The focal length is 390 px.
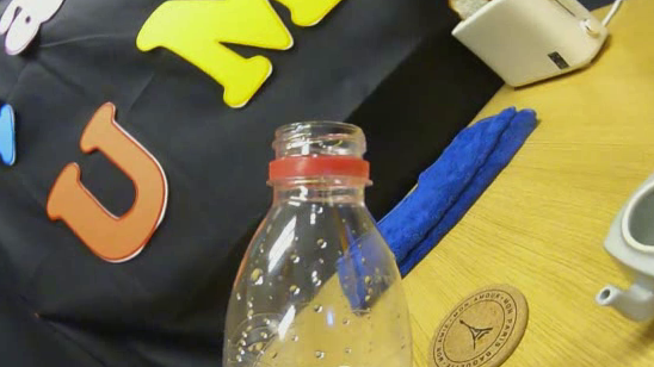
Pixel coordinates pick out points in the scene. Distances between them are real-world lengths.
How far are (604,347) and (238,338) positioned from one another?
0.182 metres

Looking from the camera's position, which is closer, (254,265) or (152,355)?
(254,265)

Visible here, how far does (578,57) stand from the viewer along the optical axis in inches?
15.65

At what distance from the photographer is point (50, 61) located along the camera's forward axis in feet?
2.098

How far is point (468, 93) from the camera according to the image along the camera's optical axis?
626 mm

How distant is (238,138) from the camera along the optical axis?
62.3 cm

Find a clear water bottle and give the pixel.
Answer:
(319, 317)

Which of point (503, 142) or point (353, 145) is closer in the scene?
point (353, 145)

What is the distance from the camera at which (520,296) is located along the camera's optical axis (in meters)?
0.231

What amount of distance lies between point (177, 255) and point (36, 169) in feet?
1.369

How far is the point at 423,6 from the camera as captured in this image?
1.952 feet

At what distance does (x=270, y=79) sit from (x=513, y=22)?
387 millimetres

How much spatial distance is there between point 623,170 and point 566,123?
0.163 metres

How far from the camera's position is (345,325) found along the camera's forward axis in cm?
8.9

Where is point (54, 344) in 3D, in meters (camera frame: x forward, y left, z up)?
(0.606, 0.606, -0.366)

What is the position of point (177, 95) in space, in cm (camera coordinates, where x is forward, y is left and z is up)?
(62.5, 25.9, 18.6)

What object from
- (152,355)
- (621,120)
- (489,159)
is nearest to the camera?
(621,120)

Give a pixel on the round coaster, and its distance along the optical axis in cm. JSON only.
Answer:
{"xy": [476, 334], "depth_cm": 23.4}

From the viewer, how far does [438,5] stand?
0.596 m
